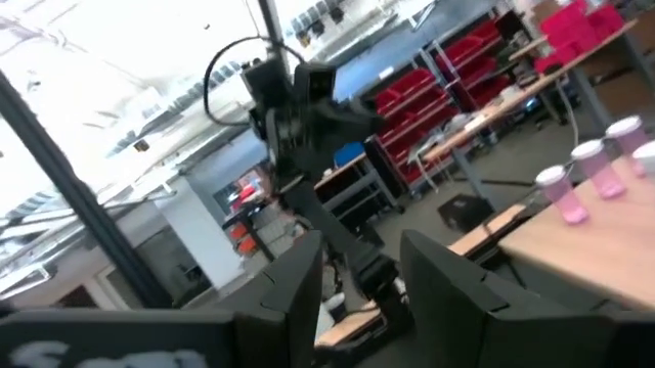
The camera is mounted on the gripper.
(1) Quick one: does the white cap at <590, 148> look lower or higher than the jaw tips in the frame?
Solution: Higher.
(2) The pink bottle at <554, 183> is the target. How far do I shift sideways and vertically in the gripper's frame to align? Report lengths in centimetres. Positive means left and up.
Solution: (-23.4, -6.7)
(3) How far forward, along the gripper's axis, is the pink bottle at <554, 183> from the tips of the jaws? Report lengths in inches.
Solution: 9.5
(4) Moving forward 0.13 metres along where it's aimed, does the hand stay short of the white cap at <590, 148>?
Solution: Yes.
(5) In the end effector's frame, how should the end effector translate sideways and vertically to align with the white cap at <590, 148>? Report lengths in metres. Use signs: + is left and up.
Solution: (-0.272, -0.031)
